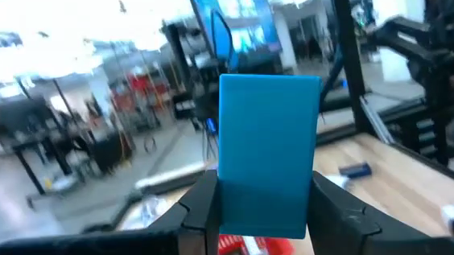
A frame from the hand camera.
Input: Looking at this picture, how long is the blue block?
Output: 5.7 centimeters
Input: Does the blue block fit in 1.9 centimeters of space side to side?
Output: nope
